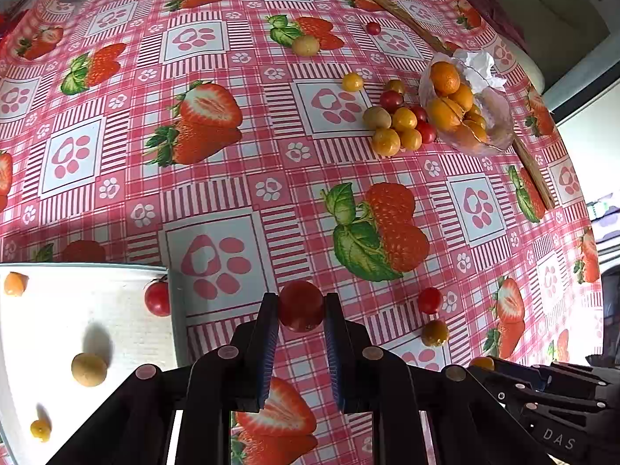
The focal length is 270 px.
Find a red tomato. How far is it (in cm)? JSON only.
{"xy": [299, 299], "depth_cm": 11.4}
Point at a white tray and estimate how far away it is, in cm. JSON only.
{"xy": [80, 299], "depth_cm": 14.5}
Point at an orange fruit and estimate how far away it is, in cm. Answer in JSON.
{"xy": [444, 74], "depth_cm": 21.1}
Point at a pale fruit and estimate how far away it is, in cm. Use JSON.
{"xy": [375, 116], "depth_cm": 21.4}
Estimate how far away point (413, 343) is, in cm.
18.9
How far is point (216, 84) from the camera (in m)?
0.213
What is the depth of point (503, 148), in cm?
20.5
